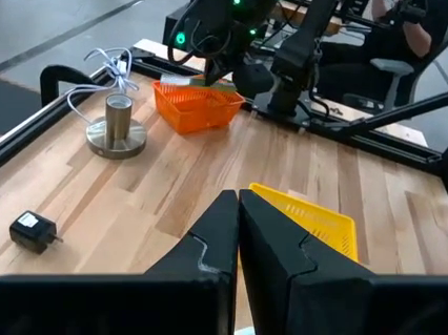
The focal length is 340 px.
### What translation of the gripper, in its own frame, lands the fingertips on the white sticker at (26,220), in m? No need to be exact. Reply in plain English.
For the jaws to reach the white sticker at (26,220), they need to travel 0.23m left, 0.16m down and 0.24m forward.

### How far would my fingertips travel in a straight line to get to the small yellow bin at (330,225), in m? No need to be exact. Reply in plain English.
The separation between the fingertips and the small yellow bin measures 0.43m.

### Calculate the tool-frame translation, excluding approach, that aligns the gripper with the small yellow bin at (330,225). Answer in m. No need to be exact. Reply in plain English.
To line the gripper up with the small yellow bin at (330,225) in its own frame, it should move 0.16m right and 0.22m down.

